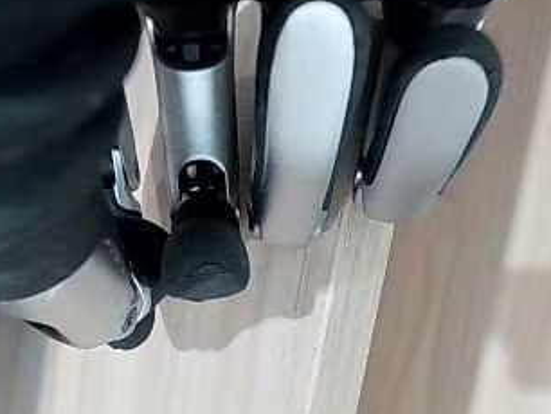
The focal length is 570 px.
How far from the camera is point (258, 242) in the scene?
0.409ft

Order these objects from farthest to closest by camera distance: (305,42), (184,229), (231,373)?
(231,373), (184,229), (305,42)

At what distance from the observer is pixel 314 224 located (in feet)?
0.375

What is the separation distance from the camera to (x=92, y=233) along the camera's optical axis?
0.079 meters

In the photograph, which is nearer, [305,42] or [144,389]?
[305,42]

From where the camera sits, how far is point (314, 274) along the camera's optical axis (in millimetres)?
122

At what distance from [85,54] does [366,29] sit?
0.143ft

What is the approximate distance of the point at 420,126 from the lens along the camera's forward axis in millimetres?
99

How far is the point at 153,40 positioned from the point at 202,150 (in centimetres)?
2.3

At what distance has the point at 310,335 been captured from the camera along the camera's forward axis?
121mm

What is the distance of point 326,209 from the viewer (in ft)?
0.369

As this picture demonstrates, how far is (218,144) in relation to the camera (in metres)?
0.117

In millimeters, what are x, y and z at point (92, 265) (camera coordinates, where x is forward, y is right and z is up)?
(85, -29, -9)

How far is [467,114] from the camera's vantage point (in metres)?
0.097

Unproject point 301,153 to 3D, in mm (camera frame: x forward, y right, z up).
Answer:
(98, 4, 9)

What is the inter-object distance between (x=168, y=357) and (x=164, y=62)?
72mm

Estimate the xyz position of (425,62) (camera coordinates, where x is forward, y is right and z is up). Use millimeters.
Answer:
(92, 21, 21)

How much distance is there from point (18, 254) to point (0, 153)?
0.018 meters

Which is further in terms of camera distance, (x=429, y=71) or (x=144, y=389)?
(x=144, y=389)

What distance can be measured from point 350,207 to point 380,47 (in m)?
0.031

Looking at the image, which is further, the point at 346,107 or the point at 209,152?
the point at 209,152

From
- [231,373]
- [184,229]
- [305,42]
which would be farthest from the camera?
[231,373]
